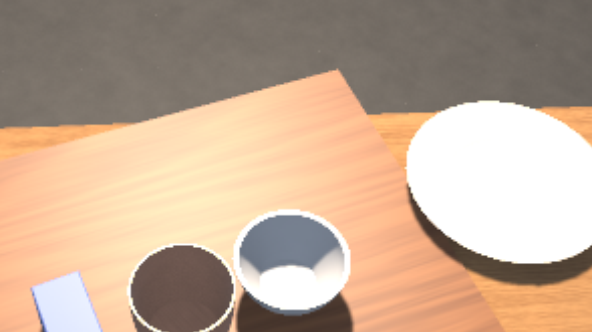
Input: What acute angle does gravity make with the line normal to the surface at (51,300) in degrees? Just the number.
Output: 0
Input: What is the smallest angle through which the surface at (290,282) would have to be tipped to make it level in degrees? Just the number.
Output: 0
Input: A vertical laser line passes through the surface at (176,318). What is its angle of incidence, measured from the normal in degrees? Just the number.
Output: 0
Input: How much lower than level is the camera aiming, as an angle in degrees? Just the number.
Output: 51
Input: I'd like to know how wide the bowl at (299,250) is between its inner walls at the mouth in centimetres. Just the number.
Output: 7
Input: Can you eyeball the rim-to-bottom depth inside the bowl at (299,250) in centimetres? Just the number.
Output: 3
